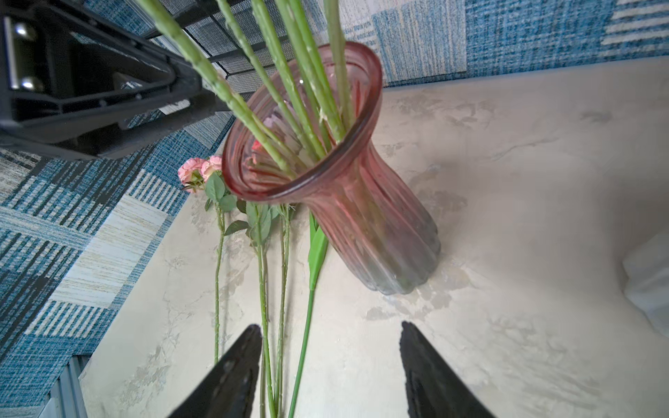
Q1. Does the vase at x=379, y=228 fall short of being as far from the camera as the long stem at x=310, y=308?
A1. yes

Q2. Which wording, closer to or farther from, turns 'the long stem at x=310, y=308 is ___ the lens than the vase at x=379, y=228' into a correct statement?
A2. farther from

